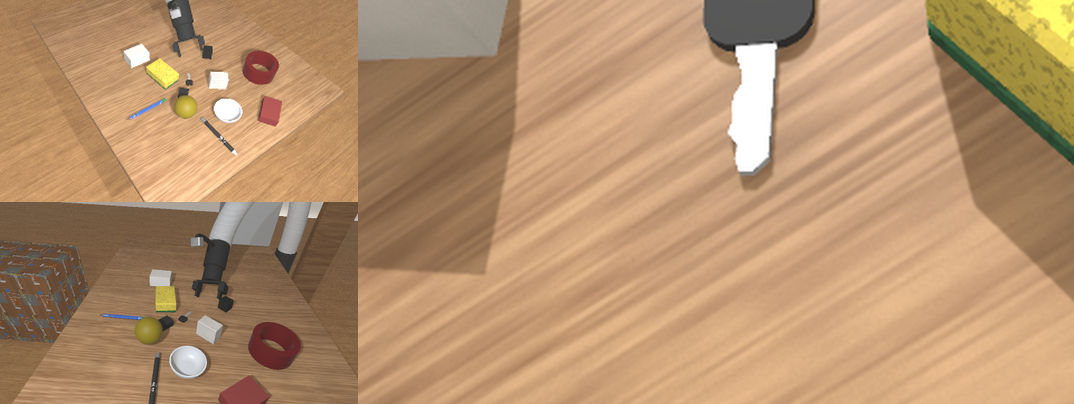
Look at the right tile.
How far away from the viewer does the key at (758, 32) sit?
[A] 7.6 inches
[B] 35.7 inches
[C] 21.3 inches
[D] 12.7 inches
[A]
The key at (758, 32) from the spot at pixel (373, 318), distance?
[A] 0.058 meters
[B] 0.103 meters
[B]
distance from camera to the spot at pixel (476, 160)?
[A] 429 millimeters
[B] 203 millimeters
[B]
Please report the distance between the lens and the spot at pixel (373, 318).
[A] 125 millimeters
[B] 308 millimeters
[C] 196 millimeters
[C]
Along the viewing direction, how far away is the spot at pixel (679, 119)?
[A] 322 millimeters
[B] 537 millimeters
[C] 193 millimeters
[C]
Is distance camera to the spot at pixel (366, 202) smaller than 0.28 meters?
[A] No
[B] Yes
[B]
